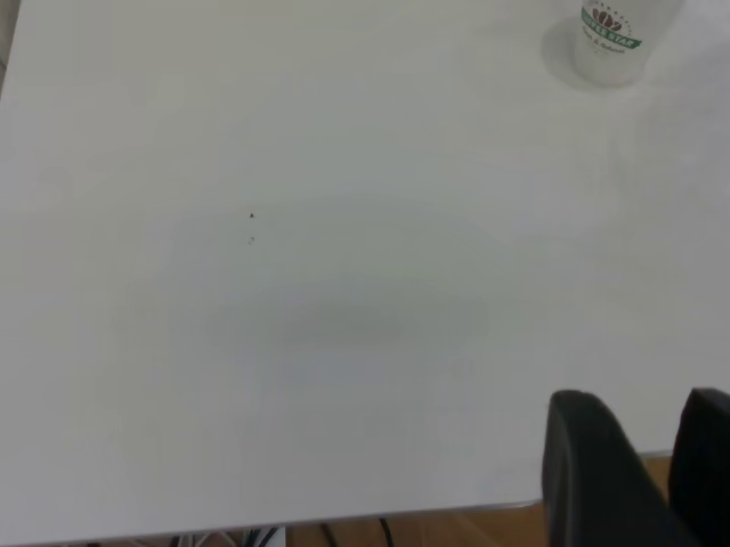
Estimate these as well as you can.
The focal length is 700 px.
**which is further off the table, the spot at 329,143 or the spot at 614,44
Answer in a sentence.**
Of the spot at 329,143 and the spot at 614,44, the spot at 614,44 is higher.

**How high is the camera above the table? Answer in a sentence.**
The camera is 468 millimetres above the table.

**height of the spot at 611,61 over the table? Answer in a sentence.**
Relative to the table, the height of the spot at 611,61 is 32 millimetres.

